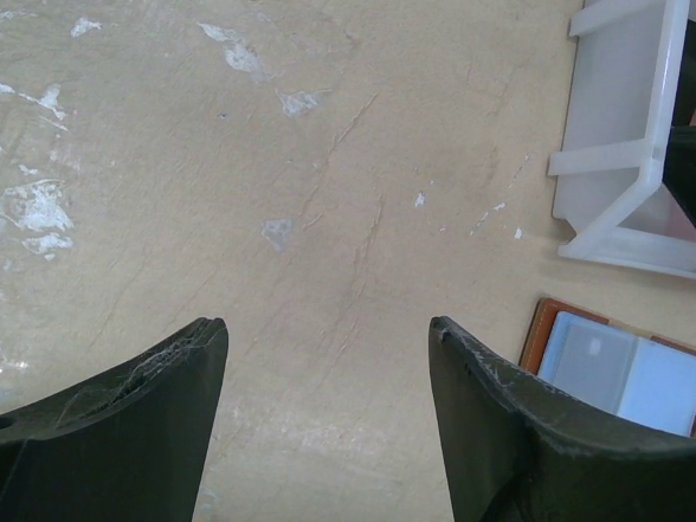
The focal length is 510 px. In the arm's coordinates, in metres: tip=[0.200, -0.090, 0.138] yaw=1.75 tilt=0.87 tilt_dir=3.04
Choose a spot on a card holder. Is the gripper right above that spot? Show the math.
Card holder: at (624, 368)
Where the gripper would land: (258, 287)
Error right in the picture ~ 0.245 m
Error up in the picture ~ -0.061 m
Picture right, in the arm's axes = (cos(yaw), sin(yaw)) = (cos(1.75), sin(1.75)) = (-0.178, 0.984)
Picture up, in the arm's axes = (-sin(yaw), cos(yaw)) = (-0.984, -0.178)
Move = error right * picture right + error up * picture up = 0.245 * (-0.178, 0.984) + (-0.061) * (-0.984, -0.178) = (0.016, 0.252) m
Target = tip + move = (0.200, -0.090) + (0.016, 0.252) = (0.216, 0.162) m
Length of the move = sqrt(0.016**2 + 0.252**2) = 0.253 m
Lined up (within 0.02 m)? 0.253 >= 0.02, so no
